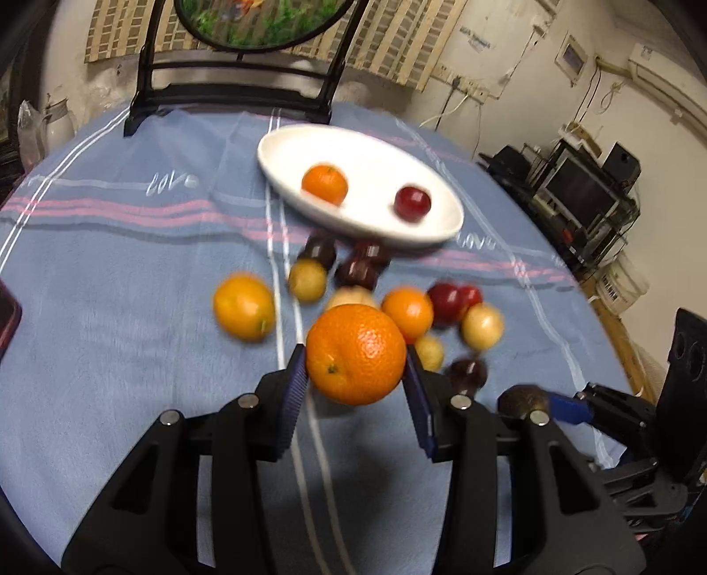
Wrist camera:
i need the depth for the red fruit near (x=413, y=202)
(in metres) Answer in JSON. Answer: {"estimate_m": 0.275}
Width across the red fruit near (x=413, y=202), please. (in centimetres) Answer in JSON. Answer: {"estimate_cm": 3.9}
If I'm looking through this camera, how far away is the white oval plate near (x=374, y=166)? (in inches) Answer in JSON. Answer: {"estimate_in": 14.6}
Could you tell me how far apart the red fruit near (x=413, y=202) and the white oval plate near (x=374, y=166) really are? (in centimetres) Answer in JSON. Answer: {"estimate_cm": 13.0}
